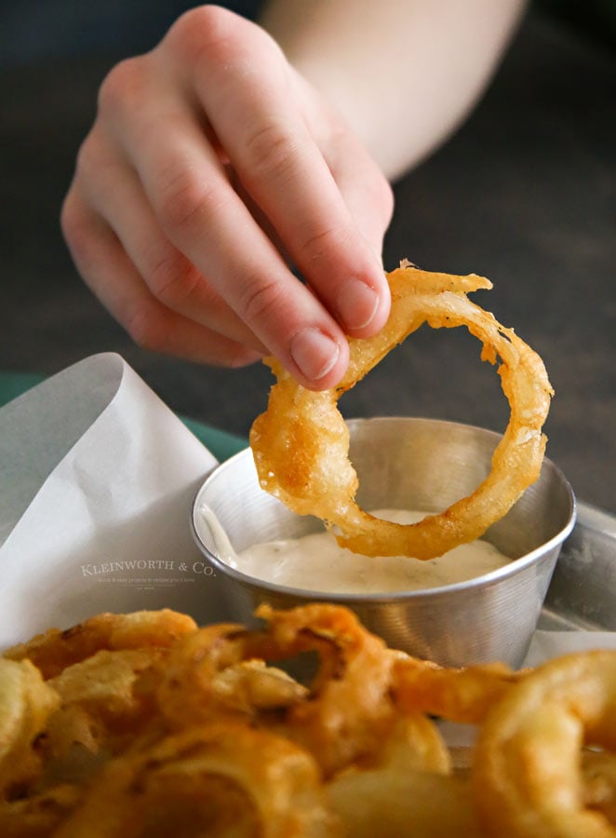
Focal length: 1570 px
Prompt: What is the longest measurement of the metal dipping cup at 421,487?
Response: approx. 0.064m

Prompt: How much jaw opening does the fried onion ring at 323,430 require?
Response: approx. 0.049m

